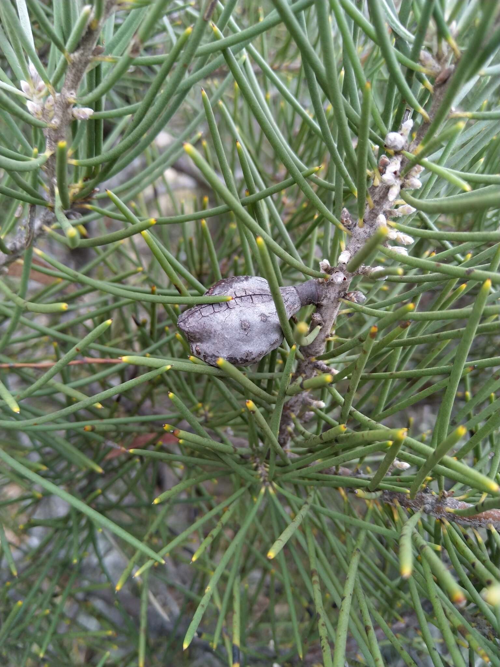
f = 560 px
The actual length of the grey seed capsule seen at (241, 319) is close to 0.028 m.
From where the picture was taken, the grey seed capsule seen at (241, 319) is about 0.113 m away.
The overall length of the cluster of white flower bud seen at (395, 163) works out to 0.016 m.
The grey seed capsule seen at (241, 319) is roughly 0.018 m across.
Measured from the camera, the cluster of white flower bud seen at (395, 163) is 0.109 m away.
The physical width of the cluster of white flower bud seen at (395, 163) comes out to 0.009 m.
